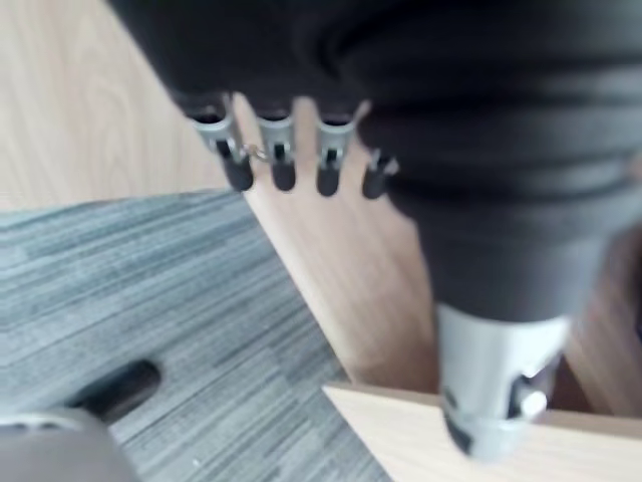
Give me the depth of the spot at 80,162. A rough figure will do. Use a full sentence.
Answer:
From the lens, the spot at 80,162 is about 37 centimeters away.
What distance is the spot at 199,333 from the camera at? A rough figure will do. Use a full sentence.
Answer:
Measured from the camera, the spot at 199,333 is 54 centimeters away.
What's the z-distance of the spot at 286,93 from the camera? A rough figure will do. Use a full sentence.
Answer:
The depth of the spot at 286,93 is 6 centimeters.
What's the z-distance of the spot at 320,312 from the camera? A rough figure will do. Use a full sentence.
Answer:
The camera sees the spot at 320,312 at a depth of 62 centimeters.
